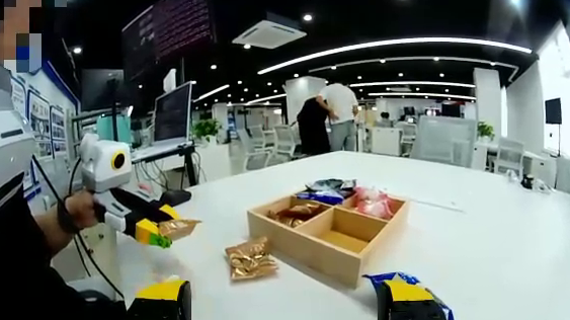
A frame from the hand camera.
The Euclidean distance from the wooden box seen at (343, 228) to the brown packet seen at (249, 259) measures 0.159 metres.
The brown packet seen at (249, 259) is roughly 0.055 metres across.
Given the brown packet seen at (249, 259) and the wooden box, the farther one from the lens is the wooden box.
